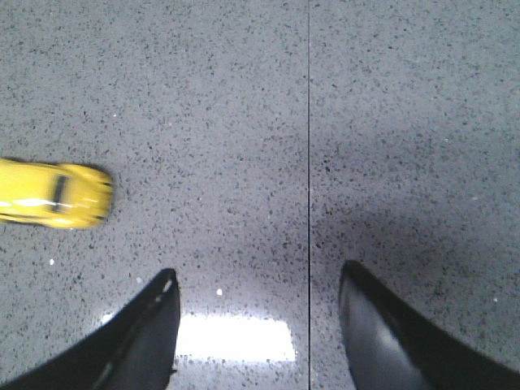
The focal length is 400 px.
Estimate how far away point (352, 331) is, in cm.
10.3
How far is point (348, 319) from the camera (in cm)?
10.6
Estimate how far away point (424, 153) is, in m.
0.282
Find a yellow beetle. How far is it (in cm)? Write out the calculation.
Location: (62, 195)
Opposite edges: (51, 226), (56, 165)
Apparent size = sqrt((56 - 51)**2 + (226 - 165)**2) = 61 px
True size ~ 4.4 cm
Distance = focal length * true size / apparent size = 400 * 4.4 / 61 = 28.9 cm
